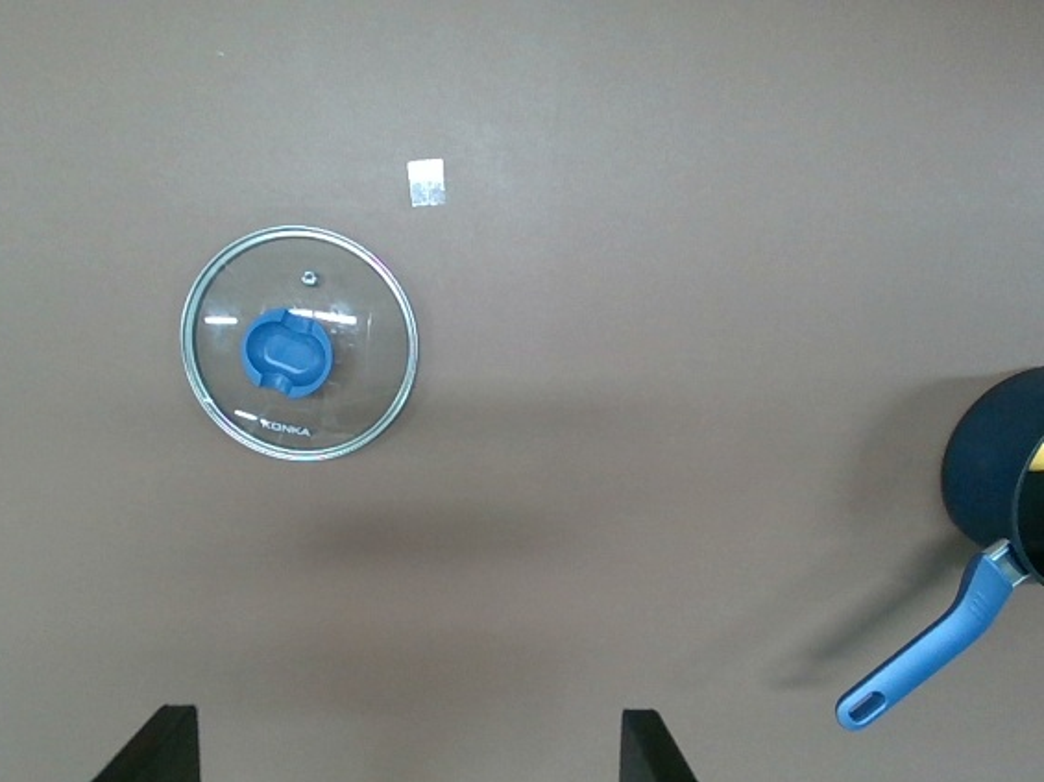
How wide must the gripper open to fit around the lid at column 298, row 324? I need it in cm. About 17.2 centimetres
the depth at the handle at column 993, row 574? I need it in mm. About 519 millimetres
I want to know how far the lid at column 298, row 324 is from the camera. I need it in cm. About 48.0 centimetres
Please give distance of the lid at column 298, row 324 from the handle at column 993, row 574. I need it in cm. About 53.0 centimetres
